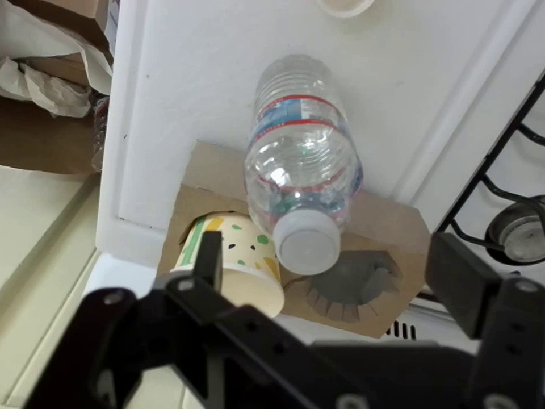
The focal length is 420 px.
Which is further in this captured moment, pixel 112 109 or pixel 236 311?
pixel 112 109

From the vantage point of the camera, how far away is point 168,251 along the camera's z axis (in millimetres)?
334

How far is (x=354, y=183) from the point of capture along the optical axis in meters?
0.209

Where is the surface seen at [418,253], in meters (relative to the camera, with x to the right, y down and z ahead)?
(0.113, 0.038, 0.333)

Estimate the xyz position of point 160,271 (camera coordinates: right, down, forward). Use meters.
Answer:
(-0.094, 0.056, 0.345)

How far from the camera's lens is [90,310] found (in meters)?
0.101

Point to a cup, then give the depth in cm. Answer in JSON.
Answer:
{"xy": [234, 243], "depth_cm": 29.4}

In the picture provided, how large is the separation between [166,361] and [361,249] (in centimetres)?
24.2

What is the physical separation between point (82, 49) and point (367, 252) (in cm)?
35.6

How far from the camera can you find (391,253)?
1.100ft

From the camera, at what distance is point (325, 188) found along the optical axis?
192mm

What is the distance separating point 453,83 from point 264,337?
31.5 centimetres

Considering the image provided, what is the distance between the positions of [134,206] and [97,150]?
209 mm

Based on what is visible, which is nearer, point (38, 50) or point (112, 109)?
point (112, 109)

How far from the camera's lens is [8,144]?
54.1cm

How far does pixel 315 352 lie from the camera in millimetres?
84

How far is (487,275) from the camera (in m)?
0.131

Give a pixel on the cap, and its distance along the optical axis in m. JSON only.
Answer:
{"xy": [307, 241], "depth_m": 0.173}

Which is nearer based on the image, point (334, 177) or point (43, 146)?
point (334, 177)
